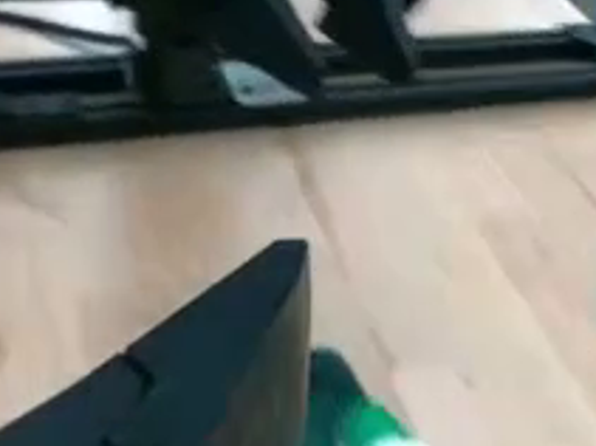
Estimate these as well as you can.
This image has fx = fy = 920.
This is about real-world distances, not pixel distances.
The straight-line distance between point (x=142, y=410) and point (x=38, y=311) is 42.0 centimetres.
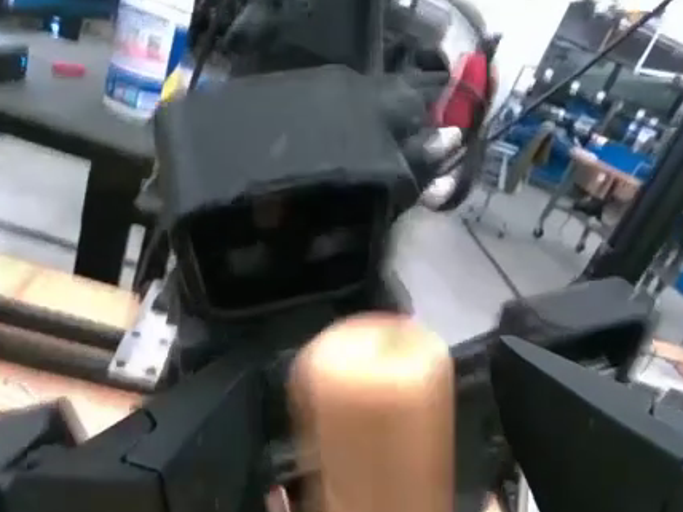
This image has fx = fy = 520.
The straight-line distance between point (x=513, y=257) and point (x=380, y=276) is 474.0 centimetres.
